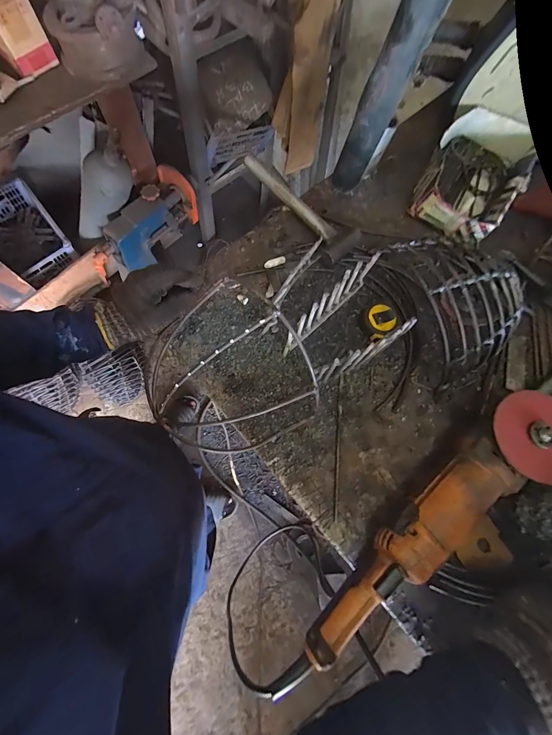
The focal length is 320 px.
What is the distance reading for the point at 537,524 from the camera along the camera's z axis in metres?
0.393

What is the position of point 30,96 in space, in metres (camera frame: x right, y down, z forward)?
(-0.639, -0.705, 0.703)

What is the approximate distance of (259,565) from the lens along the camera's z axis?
1.190 meters

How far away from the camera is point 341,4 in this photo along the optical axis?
2.231ft

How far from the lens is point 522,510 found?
15.91 inches

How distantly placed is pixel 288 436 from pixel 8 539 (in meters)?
0.318

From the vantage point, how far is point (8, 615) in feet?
0.531

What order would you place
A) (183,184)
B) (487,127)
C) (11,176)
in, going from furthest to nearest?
(11,176), (183,184), (487,127)

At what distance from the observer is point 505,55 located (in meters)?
0.501

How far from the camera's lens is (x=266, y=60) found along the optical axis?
0.989m

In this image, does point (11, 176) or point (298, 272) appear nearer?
point (298, 272)

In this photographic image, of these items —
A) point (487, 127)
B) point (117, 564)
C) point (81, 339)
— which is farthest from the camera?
point (487, 127)

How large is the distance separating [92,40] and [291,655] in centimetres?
184.8

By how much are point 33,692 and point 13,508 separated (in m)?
0.098

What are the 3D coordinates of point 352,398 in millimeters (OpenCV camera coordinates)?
(105, 41, 480)

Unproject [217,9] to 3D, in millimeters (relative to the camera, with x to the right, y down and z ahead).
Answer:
(-162, -948, 758)

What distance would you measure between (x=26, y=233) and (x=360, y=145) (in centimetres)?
146.0

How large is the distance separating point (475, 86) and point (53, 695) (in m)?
0.872

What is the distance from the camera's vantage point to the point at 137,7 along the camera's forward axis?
728mm

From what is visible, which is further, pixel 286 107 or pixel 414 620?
pixel 286 107

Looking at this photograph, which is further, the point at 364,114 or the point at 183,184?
the point at 183,184

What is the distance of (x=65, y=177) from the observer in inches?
52.55

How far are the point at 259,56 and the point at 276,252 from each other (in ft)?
3.186
